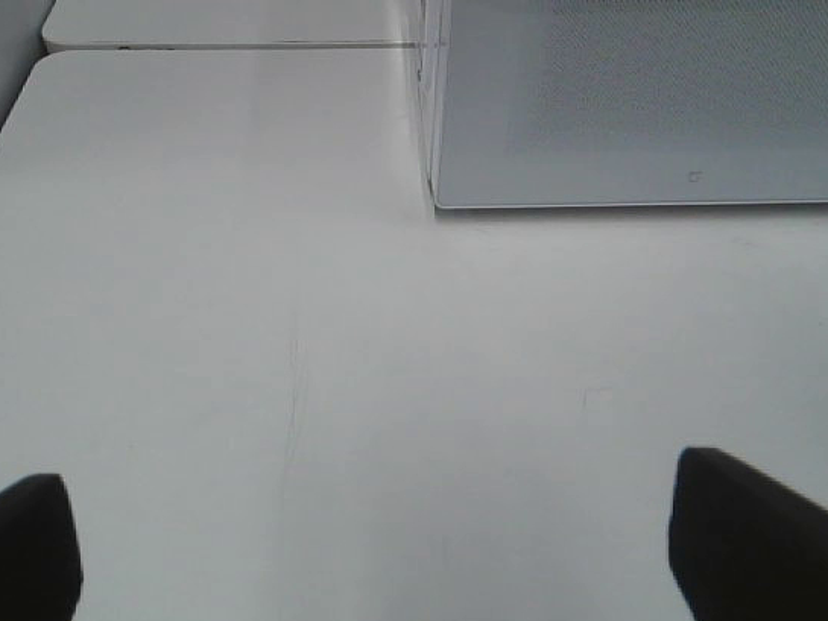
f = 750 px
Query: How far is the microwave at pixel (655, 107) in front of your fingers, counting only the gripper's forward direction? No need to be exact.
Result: about 39 cm
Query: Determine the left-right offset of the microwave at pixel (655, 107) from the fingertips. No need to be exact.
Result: right by 18 cm
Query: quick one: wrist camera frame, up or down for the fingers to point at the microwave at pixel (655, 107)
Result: up
